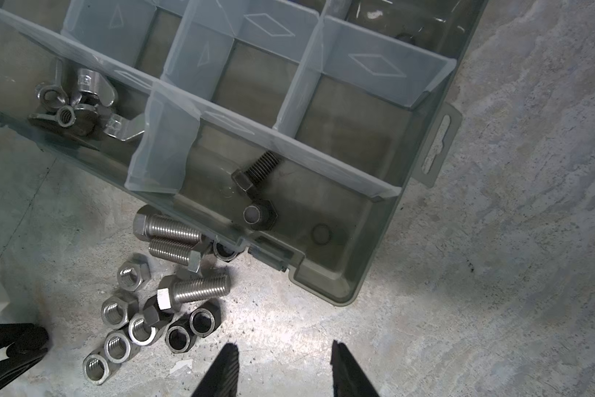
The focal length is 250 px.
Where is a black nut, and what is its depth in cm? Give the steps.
Location: (157, 318)
Edge pixels: (144, 303), (165, 326)
Apparent span = √((165 - 144)² + (326 - 303)²) = 31 px
Real span ≈ 2.3 cm
Depth = focal length × real span / apparent span = 250 × 2.3 / 31 = 18.5 cm
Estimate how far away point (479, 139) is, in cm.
17.2
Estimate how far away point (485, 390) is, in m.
0.171
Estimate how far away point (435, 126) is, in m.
0.134
